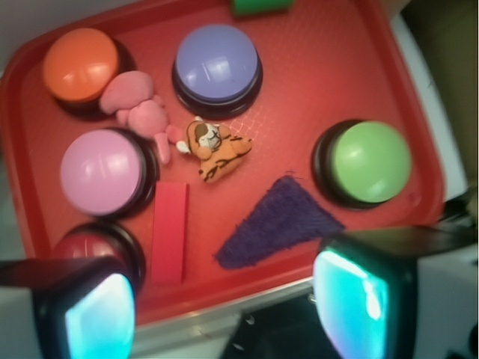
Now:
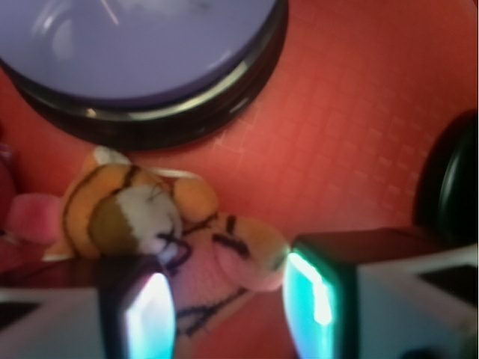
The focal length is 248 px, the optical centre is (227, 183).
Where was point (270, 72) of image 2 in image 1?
[254, 98]
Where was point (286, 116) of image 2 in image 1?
[260, 114]
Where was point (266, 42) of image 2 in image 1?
[250, 89]
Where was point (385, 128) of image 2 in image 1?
[299, 124]
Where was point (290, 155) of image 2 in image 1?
[259, 128]
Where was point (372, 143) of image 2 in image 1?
[293, 129]
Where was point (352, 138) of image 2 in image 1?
[284, 126]
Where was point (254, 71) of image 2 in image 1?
[247, 97]
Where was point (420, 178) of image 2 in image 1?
[315, 146]
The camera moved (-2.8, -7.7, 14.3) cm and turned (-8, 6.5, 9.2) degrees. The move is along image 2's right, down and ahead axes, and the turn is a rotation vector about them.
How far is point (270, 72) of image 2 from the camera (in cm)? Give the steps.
In image 1: (254, 98)
Lens distortion: small
With the camera's turn undone = (254, 98) rotated by (8, -6.5, -9.2) degrees = (209, 56)
Parallax in x = 209 - 270 = -61 px
Pixels from centre = 209 - 227 = -18 px
Depth = (focal length * move right - pixels from centre * move ahead) / parallax = (248 * (-2.8) - (-18) * 14.3) / (-61) = (-694.4 - (-257.4)) / (-61) = -437 / (-61) = 7.2 cm
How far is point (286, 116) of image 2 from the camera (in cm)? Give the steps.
In image 1: (260, 114)
Lens distortion: small
With the camera's turn undone = (260, 114) rotated by (8, -6.5, -9.2) degrees = (218, 73)
Parallax in x = 218 - 286 = -68 px
Pixels from centre = 218 - 227 = -9 px
Depth = (focal length * move right - pixels from centre * move ahead) / parallax = (248 * (-2.8) - (-9) * 14.3) / (-68) = (-694.4 - (-128.7)) / (-68) = -565.7 / (-68) = 8.3 cm
